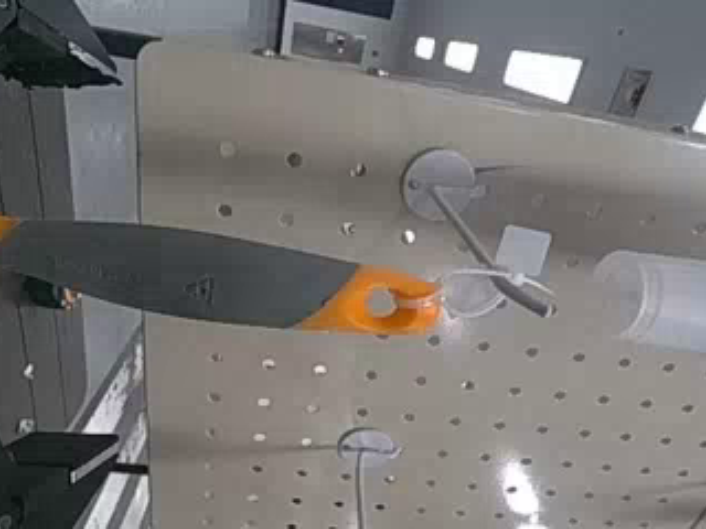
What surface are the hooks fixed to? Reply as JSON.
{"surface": "board with many small holes"}
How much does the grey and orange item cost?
Can't tell from the photo.
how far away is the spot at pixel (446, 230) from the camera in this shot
23.2 cm from the camera.
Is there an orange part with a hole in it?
Yes, there is an orange end with a hole.
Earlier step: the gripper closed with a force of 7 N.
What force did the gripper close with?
7 N
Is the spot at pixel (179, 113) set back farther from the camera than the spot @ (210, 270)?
Yes
